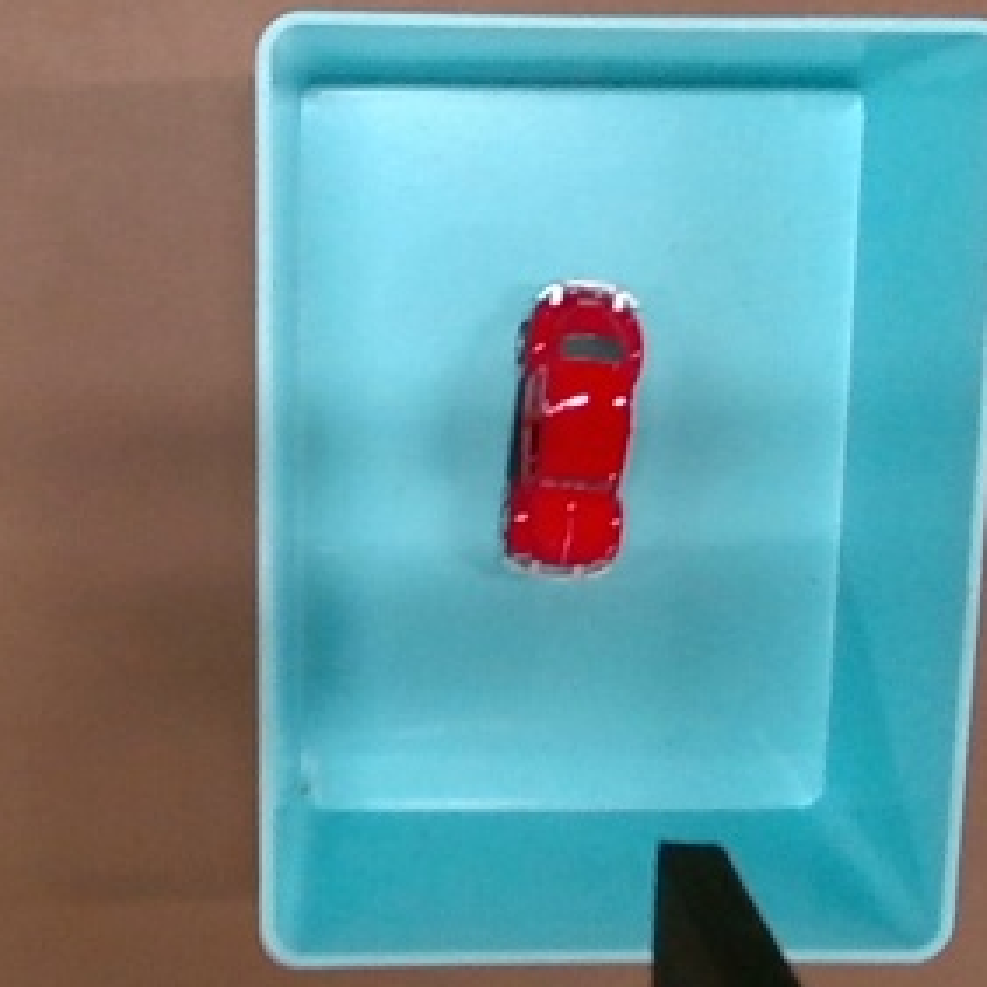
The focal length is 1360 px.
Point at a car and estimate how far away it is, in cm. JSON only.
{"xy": [579, 334], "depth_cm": 52.1}
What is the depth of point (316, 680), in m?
0.558
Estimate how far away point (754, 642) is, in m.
0.559
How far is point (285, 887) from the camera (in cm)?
47.7
